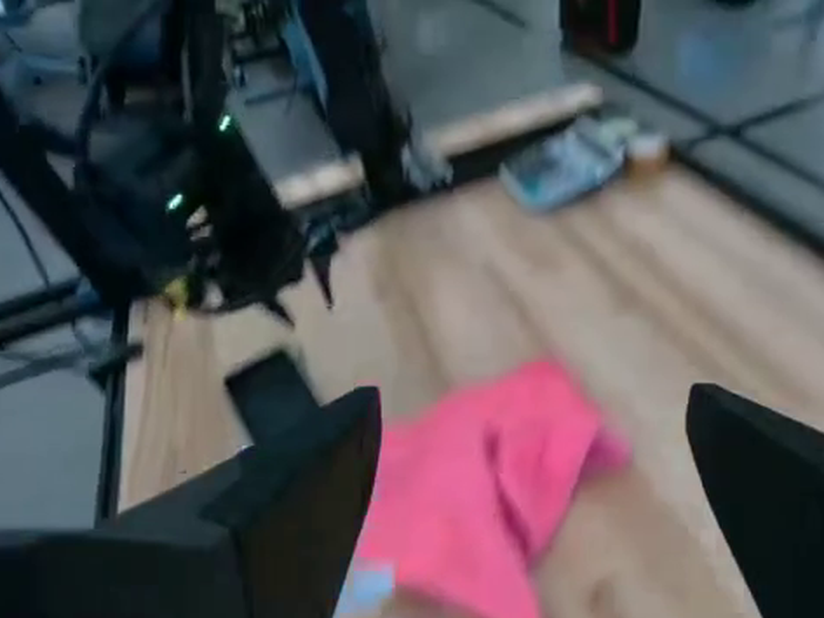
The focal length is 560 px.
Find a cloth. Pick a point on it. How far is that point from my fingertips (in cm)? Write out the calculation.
Where the fingertips would meet: pixel (548, 410), depth ≈ 10.9 cm
Cloth: pixel (483, 463), depth ≈ 45.7 cm
Ahead = object depth - fingertip depth = 45.7 - 10.9 = 34.8 cm
Right of the fingertips ≈ -1.9 cm
Down from the fingertips ≈ 10.3 cm
Total distance = √(ahead² + right² + down²) = √(34.8² + (-1.9)² + 10.3²) = 36.3 cm
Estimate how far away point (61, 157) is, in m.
0.593
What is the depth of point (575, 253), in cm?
69.1
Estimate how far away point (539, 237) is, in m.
0.724
